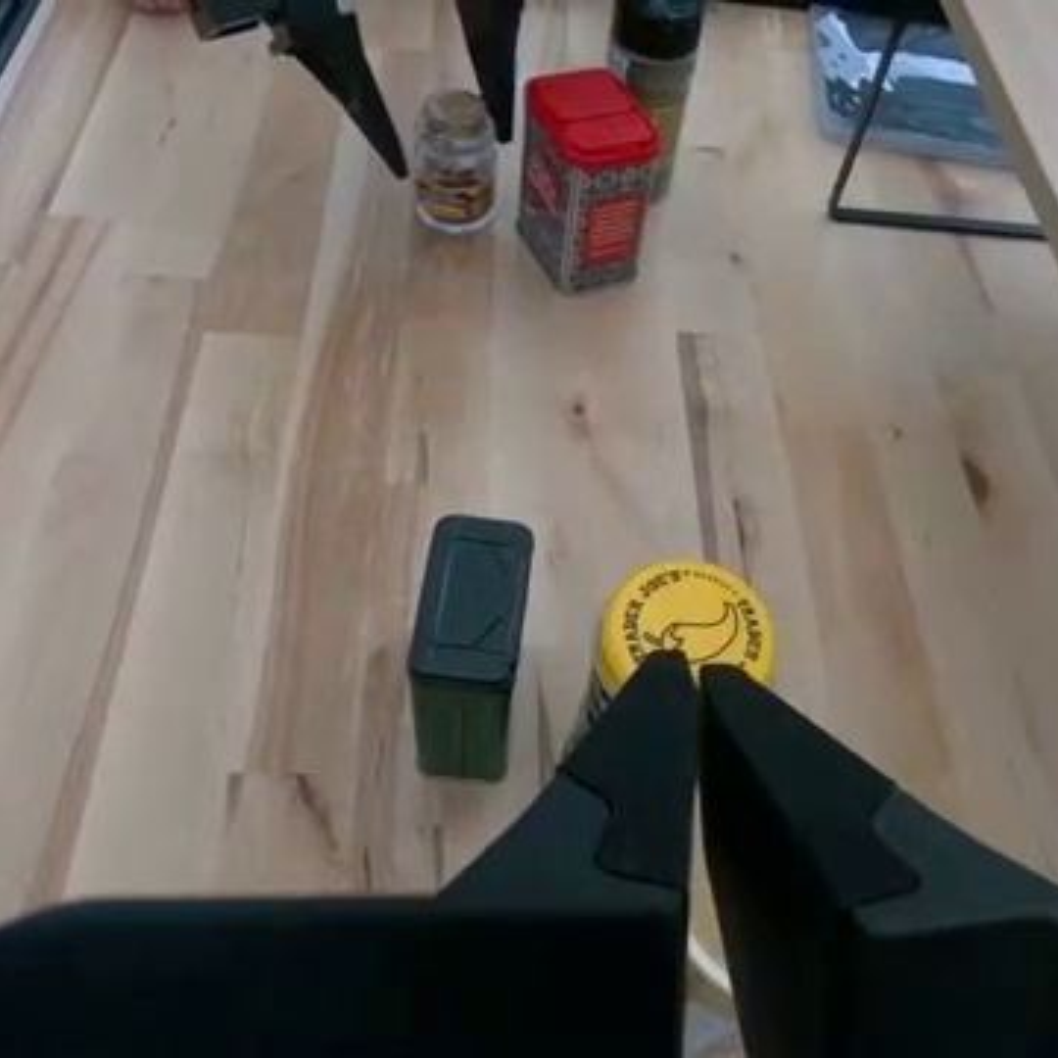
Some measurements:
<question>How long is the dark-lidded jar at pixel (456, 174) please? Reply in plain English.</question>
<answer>It's about 6.6 cm long.</answer>
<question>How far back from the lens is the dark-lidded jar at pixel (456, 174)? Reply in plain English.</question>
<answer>46.8 cm.</answer>
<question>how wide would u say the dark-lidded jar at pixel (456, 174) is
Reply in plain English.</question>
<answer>About 3.7 cm, judging by the image.</answer>
